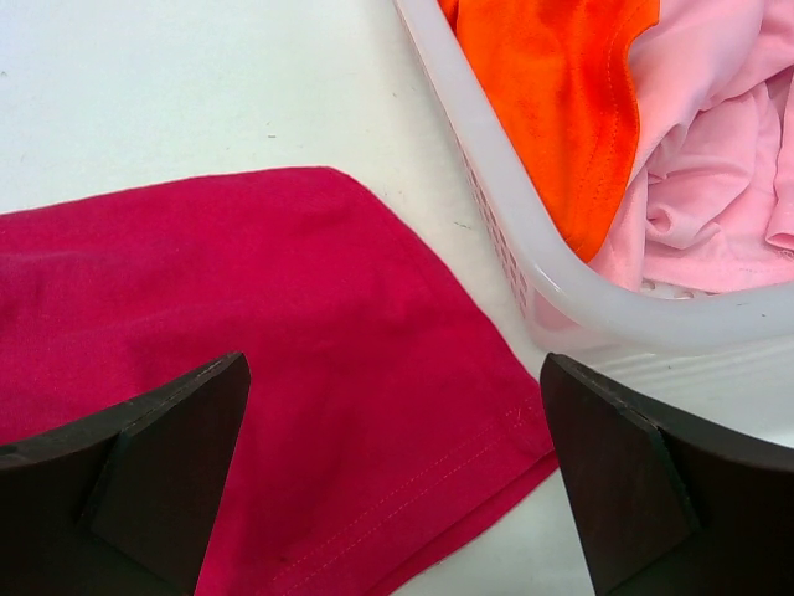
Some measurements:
**6 cm forward along the gripper axis — would that still leave it short of the orange t-shirt seen at column 550, row 58? Return a boolean.**
True

**My fingers vs the orange t-shirt seen at column 550, row 58: how far apart, left to right? In centimeters, please.**
right by 6.7

**Is the gripper more to the left than the white basket seen at column 575, row 311 is? Return a boolean.**
True

